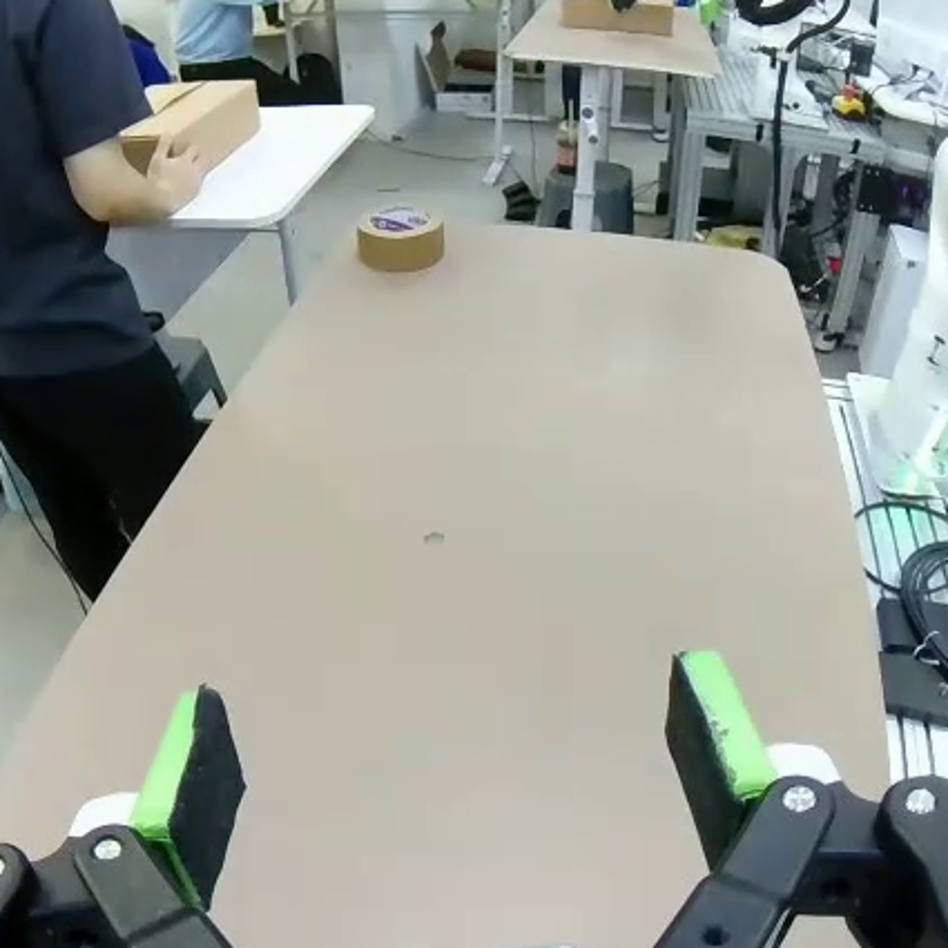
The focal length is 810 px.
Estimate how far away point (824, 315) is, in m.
2.35
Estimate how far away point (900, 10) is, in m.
1.72
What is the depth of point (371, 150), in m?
3.89
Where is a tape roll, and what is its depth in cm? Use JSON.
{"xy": [400, 237], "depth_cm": 93.8}
